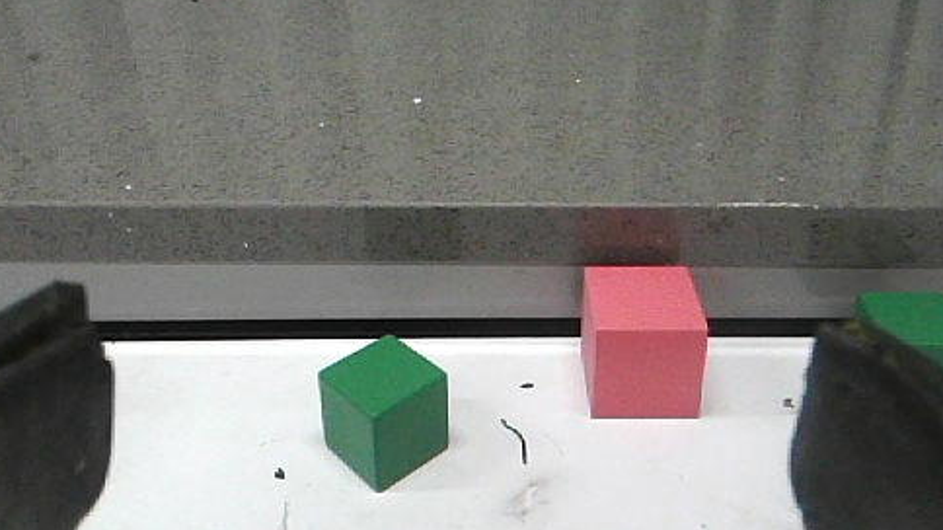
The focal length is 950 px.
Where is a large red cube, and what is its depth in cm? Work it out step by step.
Location: (645, 326)
Opposite edges: (643, 267), (643, 417)
Size in the image = 417 - 267 = 150 px
Actual size ≈ 8.1 cm
Depth = focal length · actual size / size in the image = 950 · 8.1 / 150 = 51.3 cm
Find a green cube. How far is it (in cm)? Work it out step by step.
Location: (382, 394)
Opposite edges: (328, 446), (440, 371)
Size in the image = √((440 - 328)² + (446 - 371)²) = 135 px
Actual size ≈ 7.2 cm
Depth = focal length · actual size / size in the image = 950 · 7.2 / 135 = 50.7 cm
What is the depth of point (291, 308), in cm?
58.7
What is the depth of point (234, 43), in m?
0.786
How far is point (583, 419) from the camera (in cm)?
52.3
